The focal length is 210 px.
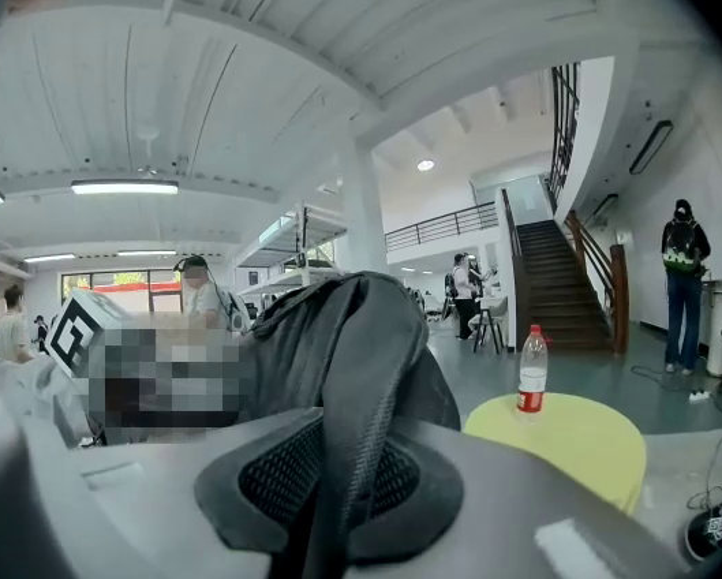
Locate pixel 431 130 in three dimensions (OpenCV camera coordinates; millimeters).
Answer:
(1854, -3978, 4439)

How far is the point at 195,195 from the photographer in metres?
2.107

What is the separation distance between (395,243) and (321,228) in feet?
17.622

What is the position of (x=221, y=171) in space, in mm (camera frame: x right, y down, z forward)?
(-1532, -1383, 1858)

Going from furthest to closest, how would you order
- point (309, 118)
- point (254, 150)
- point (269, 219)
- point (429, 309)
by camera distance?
point (429, 309), point (269, 219), point (254, 150), point (309, 118)

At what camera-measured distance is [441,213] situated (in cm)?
586.2

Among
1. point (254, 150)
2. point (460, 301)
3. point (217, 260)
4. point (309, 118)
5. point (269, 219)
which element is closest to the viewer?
point (309, 118)

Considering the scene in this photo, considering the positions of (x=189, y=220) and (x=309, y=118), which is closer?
(x=309, y=118)

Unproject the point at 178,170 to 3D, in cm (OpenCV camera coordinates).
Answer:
(-192.6, -135.9, 155.8)

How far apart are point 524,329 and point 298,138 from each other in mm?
3450

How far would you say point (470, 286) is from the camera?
10.773 ft

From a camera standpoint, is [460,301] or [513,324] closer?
[513,324]

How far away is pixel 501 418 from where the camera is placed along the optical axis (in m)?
0.550

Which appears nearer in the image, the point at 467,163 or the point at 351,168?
the point at 351,168

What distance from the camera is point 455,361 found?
2.388 meters

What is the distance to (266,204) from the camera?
263.8 cm

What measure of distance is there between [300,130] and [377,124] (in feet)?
2.369

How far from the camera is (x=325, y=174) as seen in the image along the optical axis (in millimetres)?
1961

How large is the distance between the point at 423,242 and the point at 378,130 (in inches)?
200.13

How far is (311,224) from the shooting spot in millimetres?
1616

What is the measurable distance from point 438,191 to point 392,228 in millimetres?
1856

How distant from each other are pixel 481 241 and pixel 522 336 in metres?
3.651

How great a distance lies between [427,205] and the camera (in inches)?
237.93
